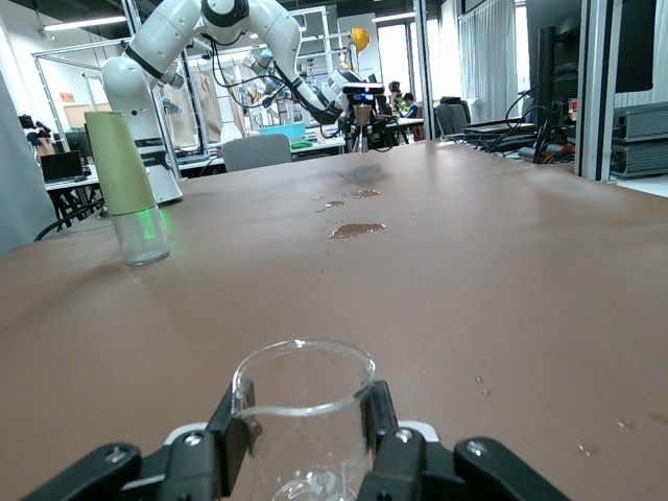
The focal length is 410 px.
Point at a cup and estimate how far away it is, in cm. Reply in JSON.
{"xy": [300, 390], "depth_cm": 16.3}
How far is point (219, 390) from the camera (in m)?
0.30
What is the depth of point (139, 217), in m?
0.62
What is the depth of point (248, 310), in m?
0.42
